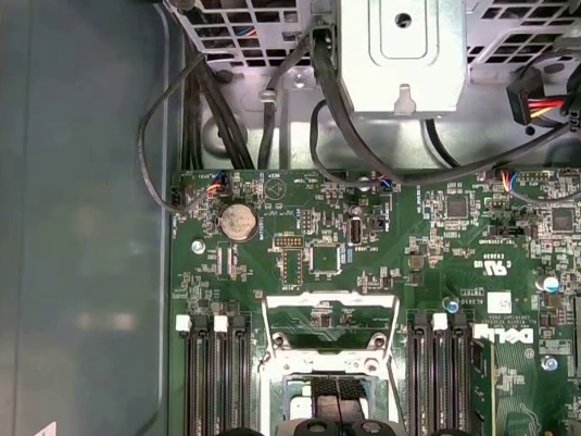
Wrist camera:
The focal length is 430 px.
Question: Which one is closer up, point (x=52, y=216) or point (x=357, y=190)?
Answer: Point (x=52, y=216)

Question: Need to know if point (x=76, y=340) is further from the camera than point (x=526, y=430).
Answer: No

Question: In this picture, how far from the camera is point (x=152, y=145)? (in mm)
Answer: 229mm

